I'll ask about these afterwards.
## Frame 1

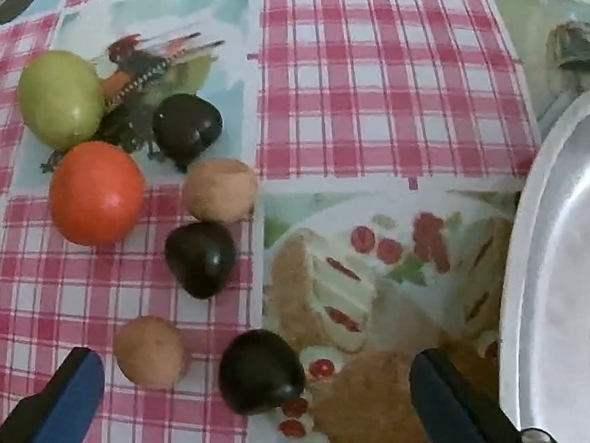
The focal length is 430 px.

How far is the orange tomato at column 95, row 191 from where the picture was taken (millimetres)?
138 mm

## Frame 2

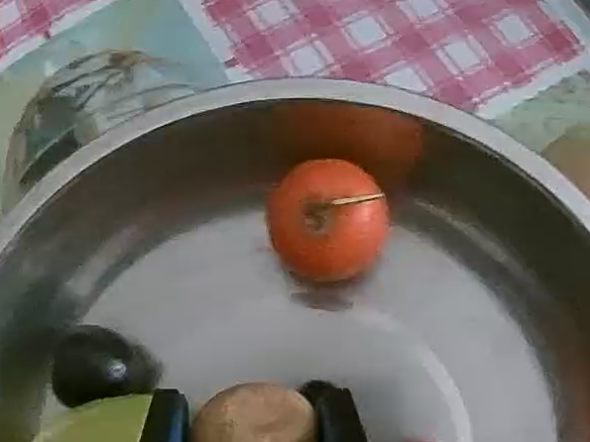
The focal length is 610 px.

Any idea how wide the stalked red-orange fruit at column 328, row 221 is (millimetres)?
35 mm

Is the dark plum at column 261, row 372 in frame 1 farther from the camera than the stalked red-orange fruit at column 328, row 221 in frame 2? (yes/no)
no

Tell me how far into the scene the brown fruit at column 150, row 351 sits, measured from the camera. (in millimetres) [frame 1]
129 mm

